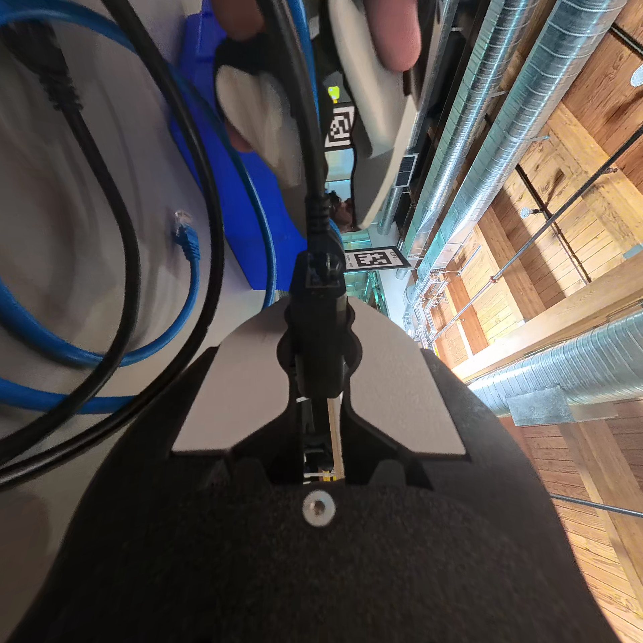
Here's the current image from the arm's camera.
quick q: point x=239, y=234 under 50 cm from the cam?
Yes

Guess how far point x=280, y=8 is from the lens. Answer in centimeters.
6.1 cm from the camera.

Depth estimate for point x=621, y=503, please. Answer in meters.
The depth is 2.340 m.

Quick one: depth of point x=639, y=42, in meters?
That's 2.060 m.

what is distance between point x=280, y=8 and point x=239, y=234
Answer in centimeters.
Around 28.7 cm, point to point.

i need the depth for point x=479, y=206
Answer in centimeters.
The depth is 333.6 cm.

